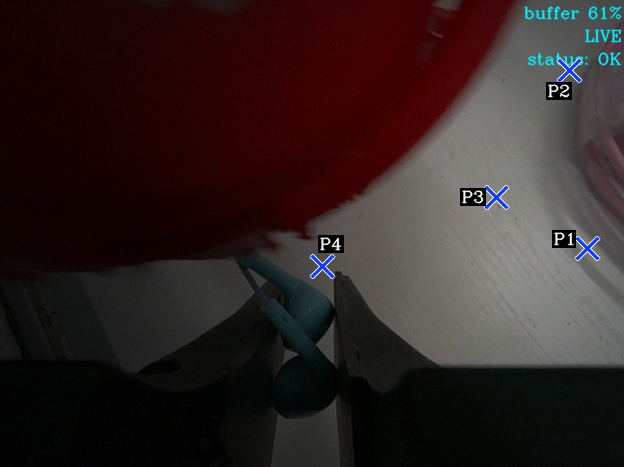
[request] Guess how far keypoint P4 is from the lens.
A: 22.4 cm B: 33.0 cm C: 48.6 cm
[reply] A
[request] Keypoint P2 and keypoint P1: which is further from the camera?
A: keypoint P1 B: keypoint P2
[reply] B
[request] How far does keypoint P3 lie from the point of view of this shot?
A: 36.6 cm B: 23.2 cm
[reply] B
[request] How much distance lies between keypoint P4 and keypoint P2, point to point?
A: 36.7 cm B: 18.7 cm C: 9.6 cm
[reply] B
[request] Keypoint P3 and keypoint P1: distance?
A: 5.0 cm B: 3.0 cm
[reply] A
